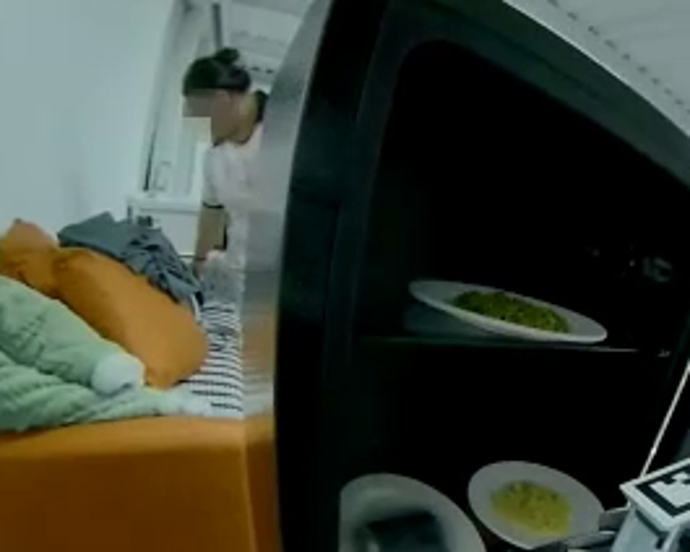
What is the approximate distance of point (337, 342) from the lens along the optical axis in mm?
186

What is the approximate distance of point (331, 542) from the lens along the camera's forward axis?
0.204 metres

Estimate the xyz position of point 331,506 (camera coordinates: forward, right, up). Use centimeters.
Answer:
(20.0, -1.5, -12.3)

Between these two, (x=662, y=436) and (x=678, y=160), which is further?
(x=662, y=436)

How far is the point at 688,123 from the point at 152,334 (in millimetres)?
4836

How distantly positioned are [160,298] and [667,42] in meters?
3.740

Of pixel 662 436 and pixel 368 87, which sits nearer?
pixel 368 87

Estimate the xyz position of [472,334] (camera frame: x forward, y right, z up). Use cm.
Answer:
(22.0, 7.2, -3.2)

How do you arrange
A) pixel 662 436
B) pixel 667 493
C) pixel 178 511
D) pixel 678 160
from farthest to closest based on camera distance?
pixel 178 511 > pixel 662 436 > pixel 678 160 > pixel 667 493

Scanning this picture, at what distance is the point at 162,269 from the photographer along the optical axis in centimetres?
108.9

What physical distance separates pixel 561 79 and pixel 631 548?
0.811 feet

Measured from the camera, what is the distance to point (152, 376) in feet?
2.777

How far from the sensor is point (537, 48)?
0.181m

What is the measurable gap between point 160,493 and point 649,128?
2.733 ft

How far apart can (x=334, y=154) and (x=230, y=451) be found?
0.638 metres

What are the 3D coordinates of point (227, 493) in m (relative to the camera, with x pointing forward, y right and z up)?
(0.681, -0.237, -0.372)

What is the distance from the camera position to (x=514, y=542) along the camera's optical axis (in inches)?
10.51

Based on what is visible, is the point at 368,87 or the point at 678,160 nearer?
the point at 368,87

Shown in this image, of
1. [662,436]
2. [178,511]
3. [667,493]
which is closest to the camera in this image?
[667,493]

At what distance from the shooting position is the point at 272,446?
19.7 centimetres

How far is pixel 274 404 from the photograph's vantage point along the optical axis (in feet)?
0.614

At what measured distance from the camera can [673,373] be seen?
0.903 feet

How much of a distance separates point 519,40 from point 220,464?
723 mm
